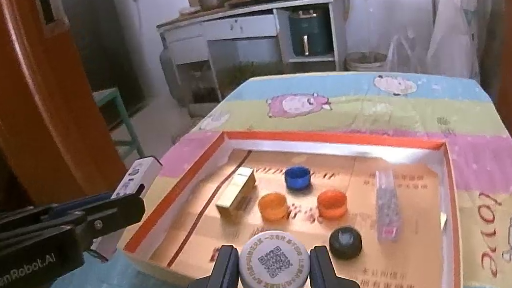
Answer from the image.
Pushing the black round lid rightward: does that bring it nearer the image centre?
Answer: no
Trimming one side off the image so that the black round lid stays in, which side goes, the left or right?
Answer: left
